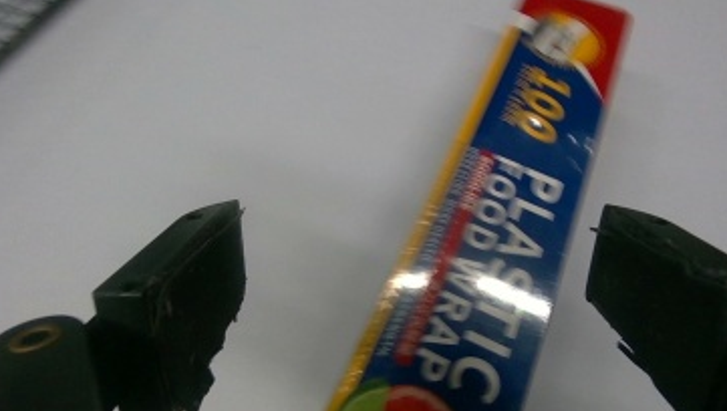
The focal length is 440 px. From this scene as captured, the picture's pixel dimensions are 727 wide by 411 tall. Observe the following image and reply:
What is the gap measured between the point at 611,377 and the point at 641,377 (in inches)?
0.50

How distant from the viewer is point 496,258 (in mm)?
149

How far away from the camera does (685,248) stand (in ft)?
0.238

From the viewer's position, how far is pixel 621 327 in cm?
8.3

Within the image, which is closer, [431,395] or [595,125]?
[431,395]

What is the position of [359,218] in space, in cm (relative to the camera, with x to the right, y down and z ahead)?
(-0.2, 0.6, 21.5)

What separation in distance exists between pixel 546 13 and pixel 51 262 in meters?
0.263

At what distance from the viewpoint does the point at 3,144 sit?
0.781 ft

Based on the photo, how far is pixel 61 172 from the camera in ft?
0.752

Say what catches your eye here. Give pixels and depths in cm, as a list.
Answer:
- plastic wrap box (490, 258): 14.9 cm

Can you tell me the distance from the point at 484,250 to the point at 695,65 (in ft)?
0.727

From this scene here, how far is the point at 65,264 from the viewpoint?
0.675 feet

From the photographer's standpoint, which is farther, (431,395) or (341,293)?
(341,293)

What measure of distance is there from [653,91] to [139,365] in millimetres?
291

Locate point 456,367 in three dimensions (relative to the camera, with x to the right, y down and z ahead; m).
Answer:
(0.028, 0.049, 0.132)

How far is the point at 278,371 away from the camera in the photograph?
183 mm

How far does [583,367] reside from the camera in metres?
0.182

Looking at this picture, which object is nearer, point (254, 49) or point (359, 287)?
point (359, 287)
